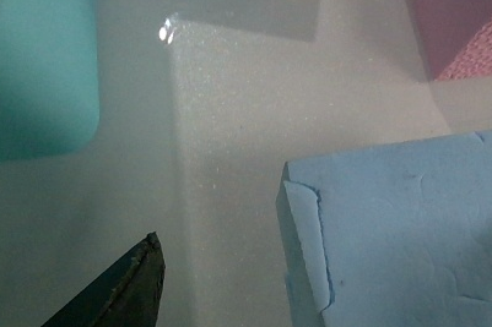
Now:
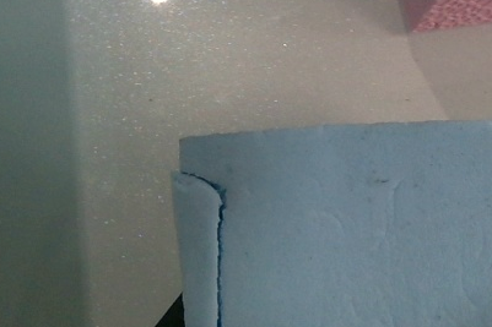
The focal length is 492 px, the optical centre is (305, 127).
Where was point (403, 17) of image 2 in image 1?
[425, 69]
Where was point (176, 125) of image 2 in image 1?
[257, 146]
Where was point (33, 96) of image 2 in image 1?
[150, 121]
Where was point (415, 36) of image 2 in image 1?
[435, 83]
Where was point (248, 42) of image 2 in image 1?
[310, 85]
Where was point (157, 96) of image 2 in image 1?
[243, 124]
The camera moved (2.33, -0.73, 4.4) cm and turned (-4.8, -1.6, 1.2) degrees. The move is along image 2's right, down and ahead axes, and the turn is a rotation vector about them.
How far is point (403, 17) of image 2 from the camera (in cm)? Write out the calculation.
Same point in image 1: (425, 69)
Lens distortion: small
With the camera's turn undone = (425, 69) rotated by (4.8, 1.6, -1.2) degrees = (440, 23)
Shift in x = 440 − 403 = 37 px
Pixels from centre = 440 − 305 = 135 px
Depth = (focal length × move right − pixels from centre × move ahead) ÷ shift = (492 × 2.33 − 135 × 4.4) ÷ 37 = (1146.36 − 594) ÷ 37 = 552.36 ÷ 37 = 14.9 cm
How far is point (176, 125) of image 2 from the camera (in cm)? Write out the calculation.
Same point in image 1: (257, 146)
Lens distortion: small
With the camera's turn undone = (257, 146) rotated by (4.8, 1.6, -1.2) degrees = (271, 106)
Shift in x = 271 − 176 = 95 px
Pixels from centre = 271 − 305 = -34 px
Depth = (focal length × move right − pixels from centre × move ahead) ÷ shift = (492 × 2.33 − (-34) × 4.4) ÷ 95 = (1146.36 − (-149.6)) ÷ 95 = 1295.96 ÷ 95 = 13.6 cm
